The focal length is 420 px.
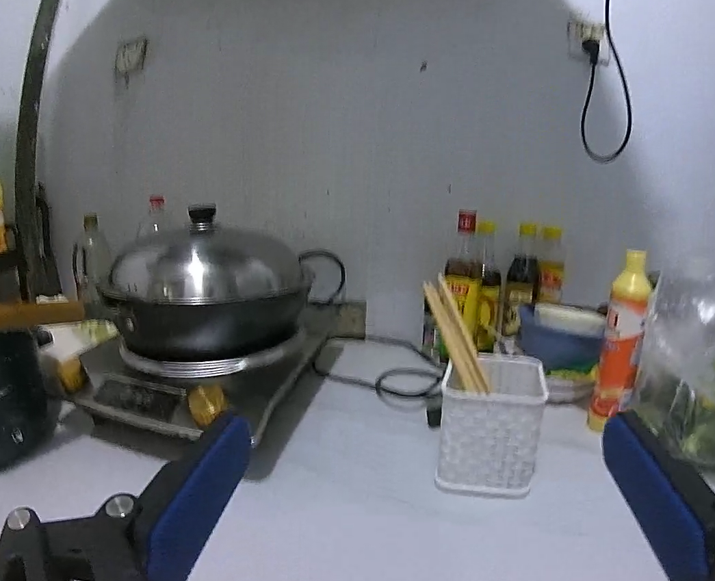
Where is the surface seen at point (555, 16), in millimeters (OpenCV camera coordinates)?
(372, -556, 639)

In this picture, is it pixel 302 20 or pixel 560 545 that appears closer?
pixel 560 545

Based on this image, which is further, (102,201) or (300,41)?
(102,201)

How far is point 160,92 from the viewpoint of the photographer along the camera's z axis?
796 millimetres

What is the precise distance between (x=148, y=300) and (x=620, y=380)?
0.56 m

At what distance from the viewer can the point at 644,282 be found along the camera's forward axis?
40.8 centimetres

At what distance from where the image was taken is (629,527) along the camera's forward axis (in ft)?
0.95

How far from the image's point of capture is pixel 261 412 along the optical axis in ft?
1.32

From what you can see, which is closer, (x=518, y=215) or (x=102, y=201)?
(x=518, y=215)

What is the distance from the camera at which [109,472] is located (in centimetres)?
38.6

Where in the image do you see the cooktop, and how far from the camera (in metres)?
(157,393), 0.429 metres

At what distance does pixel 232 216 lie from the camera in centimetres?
82.8

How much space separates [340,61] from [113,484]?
77.6 cm

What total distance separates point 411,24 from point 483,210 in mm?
397

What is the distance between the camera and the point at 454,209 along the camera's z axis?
760 mm

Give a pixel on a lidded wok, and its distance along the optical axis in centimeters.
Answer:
(204, 298), 46.1 centimeters

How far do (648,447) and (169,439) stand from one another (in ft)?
1.71

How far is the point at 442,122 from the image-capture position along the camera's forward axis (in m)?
0.73

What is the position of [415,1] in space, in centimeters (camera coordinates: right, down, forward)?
(9.1, -56.9, 68.0)
